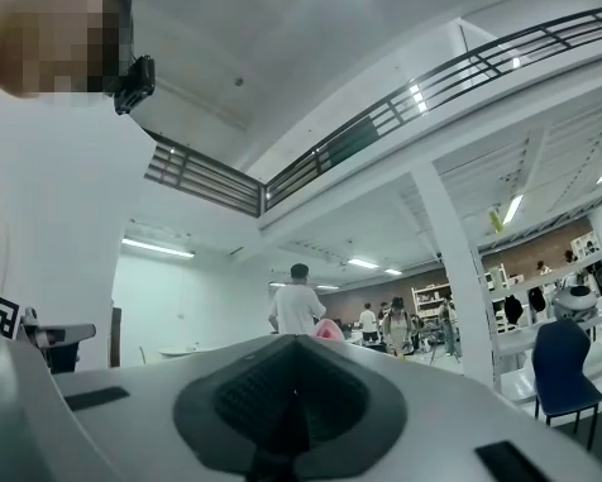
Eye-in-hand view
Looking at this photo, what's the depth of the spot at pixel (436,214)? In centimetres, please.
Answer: 149.5cm or so.
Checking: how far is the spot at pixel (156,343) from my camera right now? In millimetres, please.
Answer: Close to 2470mm.
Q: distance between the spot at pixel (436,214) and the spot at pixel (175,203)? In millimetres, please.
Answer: Roughly 3046mm.
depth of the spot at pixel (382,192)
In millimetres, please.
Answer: 2097mm.
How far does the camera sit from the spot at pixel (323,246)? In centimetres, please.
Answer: Around 418.5cm.
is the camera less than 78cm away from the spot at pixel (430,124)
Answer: No
